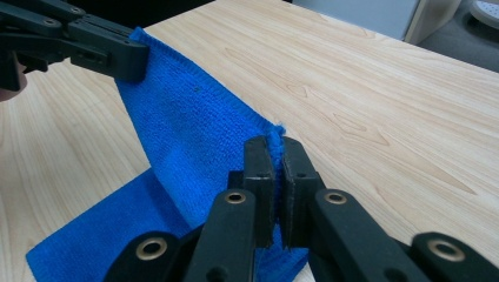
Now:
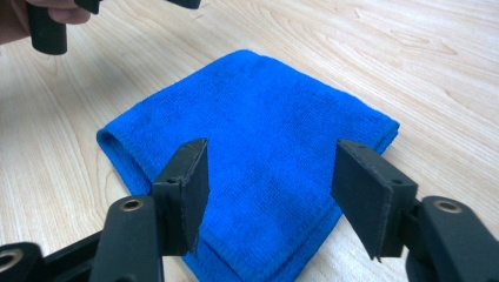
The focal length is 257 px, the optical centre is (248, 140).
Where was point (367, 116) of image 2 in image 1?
hidden
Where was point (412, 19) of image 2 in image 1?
[354, 102]
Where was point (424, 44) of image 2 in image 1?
[362, 131]
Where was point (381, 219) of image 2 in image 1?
on the gripper
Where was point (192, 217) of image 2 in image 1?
on the gripper
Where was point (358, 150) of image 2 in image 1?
on the gripper
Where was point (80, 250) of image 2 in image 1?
on the gripper
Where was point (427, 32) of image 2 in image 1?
[366, 118]
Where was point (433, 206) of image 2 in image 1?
on the gripper
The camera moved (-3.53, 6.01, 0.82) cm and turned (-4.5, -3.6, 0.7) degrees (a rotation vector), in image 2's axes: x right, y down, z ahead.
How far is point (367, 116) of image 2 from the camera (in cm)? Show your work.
Match in image 1: hidden, so can't triangulate
Depth by eye ≈ 15.6 cm
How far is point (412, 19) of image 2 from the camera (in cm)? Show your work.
Match in image 1: (354, 102)
Lens distortion: small
Corrected for the turn = (354, 102) rotated by (4.5, 3.6, -0.7) degrees = (375, 78)
Parallax in y = 78 - 19 = 59 px
Pixels from centre = 78 - 140 = -62 px
Depth = (focal length * move down - pixels from centre * move ahead) / parallax = (257 * 6.01 - (-62) * 0.82) / 59 = (1544.57 - (-50.84)) / 59 = 1595.41 / 59 = 27.0 cm
